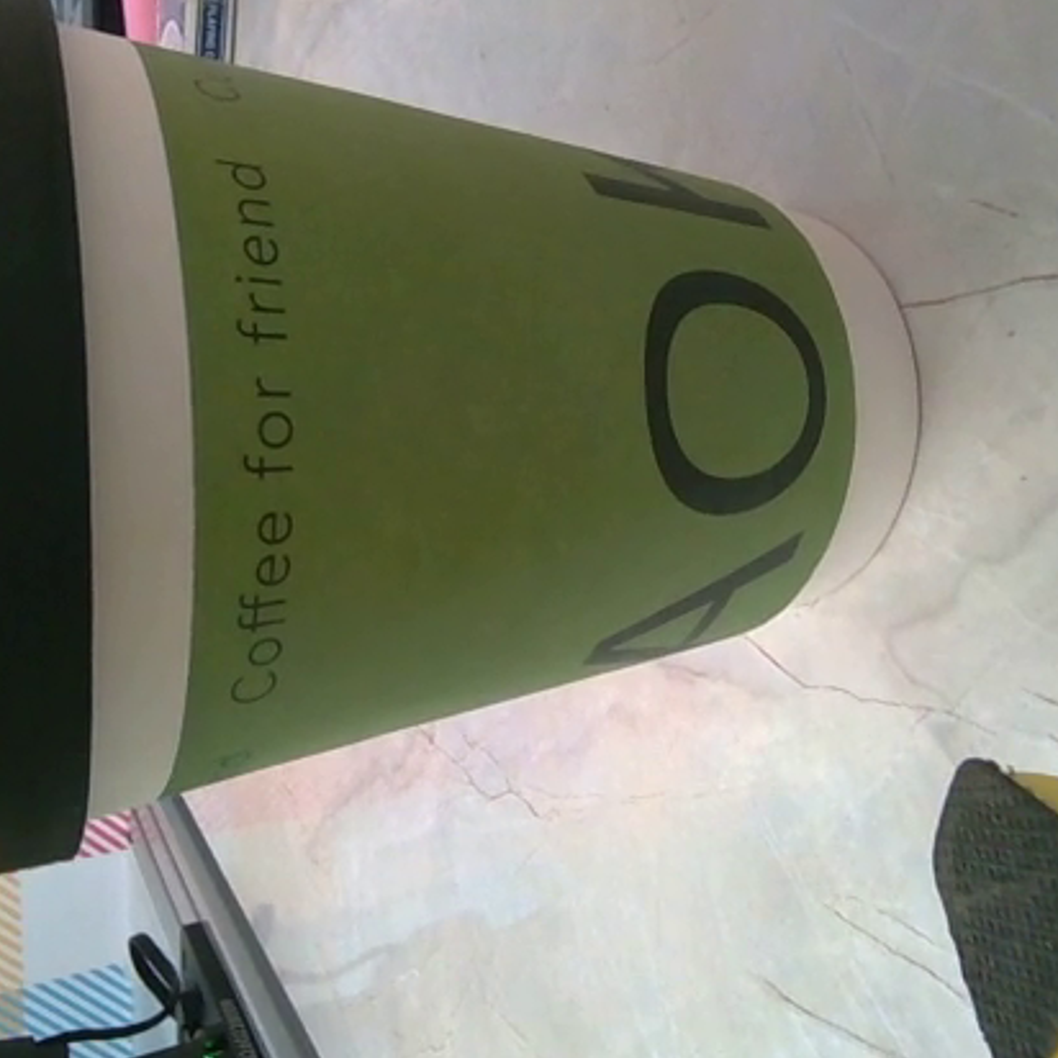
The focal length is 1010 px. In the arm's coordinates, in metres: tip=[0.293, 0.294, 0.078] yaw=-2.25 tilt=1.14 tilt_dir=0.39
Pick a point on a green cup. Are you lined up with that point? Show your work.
Green cup: pixel (460, 422)
Going straight down, the gripper lands at: (963, 723)
Offset right in the picture ≈ 0.005 m (measured in the arm's xy plane; from this camera angle, the point appears left of the landing spot)
Offset up in the picture ≈ 0.037 m
Picture right, in the arm's axes = (cos(yaw), sin(yaw)) = (cos(-2.25), sin(-2.25)) = (-0.628, -0.778)
Picture up, in the arm's axes = (-sin(yaw), cos(yaw)) = (0.778, -0.628)
Move = offset right × picture right + offset up × picture up = 0.005 × (-0.628, -0.778) + 0.037 × (0.778, -0.628) = (0.026, -0.027) m
New position = tip + move = (0.293, 0.294) + (0.026, -0.027) = (0.319, 0.267) m
Distance to move = √(0.026² + (-0.027)²) = 0.037 m
Lined up (within 0.02 m)? 0.037 ≥ 0.02, so no
